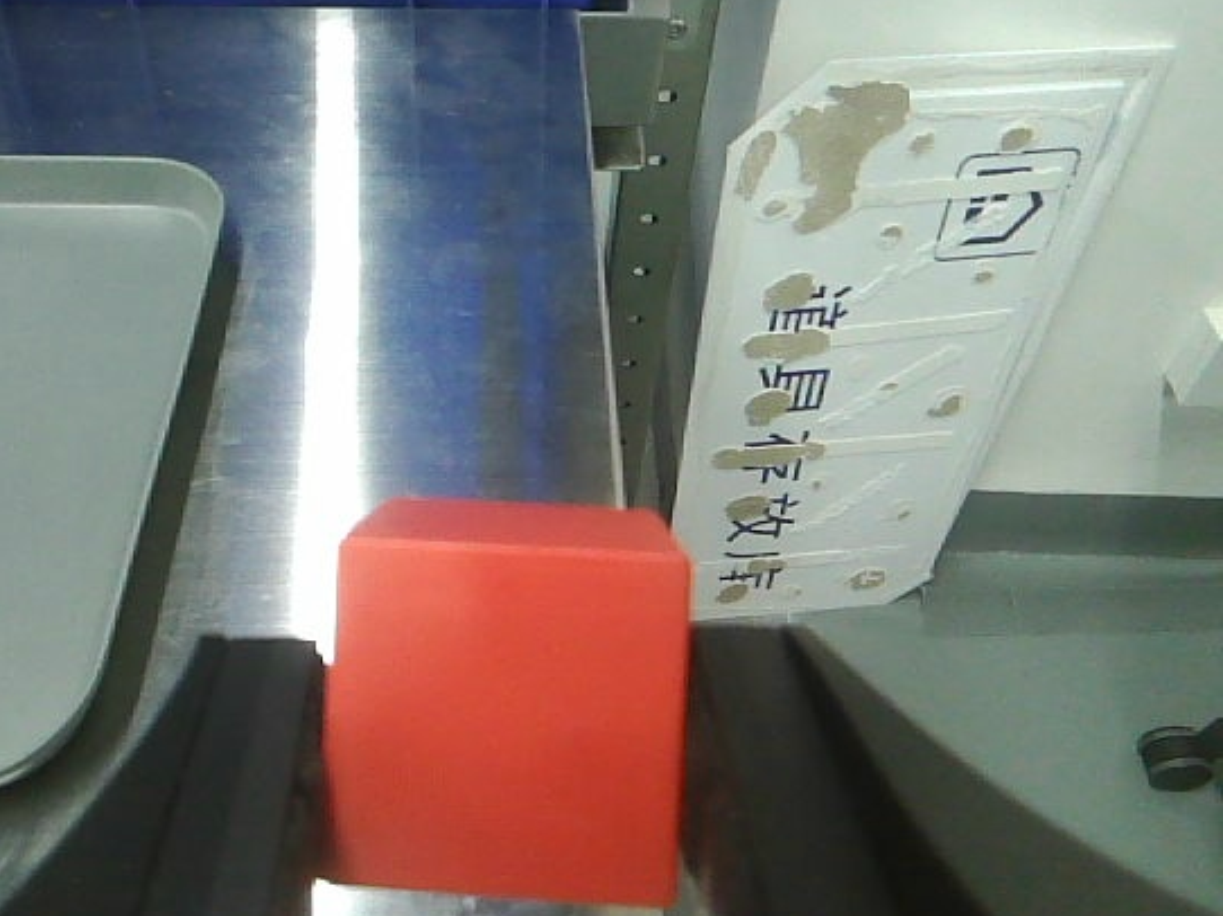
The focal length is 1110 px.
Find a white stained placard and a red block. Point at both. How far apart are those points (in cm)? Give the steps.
White stained placard: pixel (914, 199), depth: about 85.2 cm
Red block: pixel (508, 677), depth: about 10.4 cm
Gap across the image: about 36.4 cm
Depth gap = 85.2 - 10.4 = 74.8 cm
Distance = sqrt(gap across the image^2 + depth gap^2) = sqrt(36.4^2 + 74.8^2) = 83.2 cm
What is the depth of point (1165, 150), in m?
0.855
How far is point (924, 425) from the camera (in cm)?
103.1
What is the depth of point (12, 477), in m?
0.338
